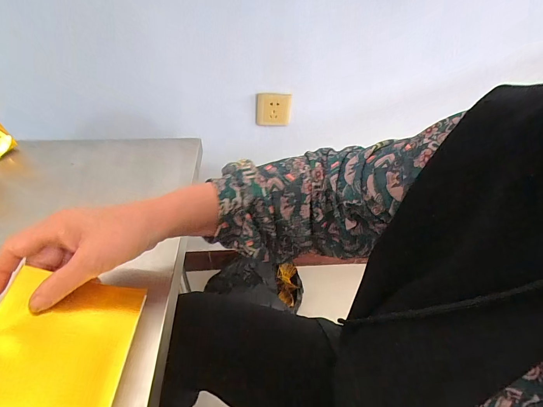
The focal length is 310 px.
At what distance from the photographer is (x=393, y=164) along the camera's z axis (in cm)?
27.9

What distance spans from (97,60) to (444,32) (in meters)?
0.727

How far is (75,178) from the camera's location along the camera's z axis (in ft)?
1.513

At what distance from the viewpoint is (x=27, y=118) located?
2.498ft

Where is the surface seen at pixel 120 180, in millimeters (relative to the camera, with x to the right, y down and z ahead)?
(-229, -35, 466)

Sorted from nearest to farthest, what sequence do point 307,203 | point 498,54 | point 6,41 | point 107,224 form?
point 107,224 → point 307,203 → point 6,41 → point 498,54

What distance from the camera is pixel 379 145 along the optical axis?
321mm

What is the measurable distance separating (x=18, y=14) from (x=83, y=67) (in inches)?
5.05

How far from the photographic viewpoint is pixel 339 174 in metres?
0.334

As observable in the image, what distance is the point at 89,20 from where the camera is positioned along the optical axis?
56.6cm

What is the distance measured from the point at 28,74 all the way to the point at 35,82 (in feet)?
0.062

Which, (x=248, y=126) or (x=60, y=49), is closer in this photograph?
(x=60, y=49)

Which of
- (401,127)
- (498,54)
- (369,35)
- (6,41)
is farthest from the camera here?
(401,127)

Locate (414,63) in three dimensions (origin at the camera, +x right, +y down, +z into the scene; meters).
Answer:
(0.325, -0.317, 0.698)

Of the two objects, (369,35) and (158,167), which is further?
(369,35)

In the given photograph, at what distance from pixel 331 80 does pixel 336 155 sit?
1.297 ft

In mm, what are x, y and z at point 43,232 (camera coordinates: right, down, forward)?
(-190, 24, 257)

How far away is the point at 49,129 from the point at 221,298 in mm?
676

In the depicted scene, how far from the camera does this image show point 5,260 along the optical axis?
256 millimetres

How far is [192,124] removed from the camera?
819mm

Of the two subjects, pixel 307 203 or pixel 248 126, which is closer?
pixel 307 203

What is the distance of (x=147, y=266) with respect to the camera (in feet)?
1.269

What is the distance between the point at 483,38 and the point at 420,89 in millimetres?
158
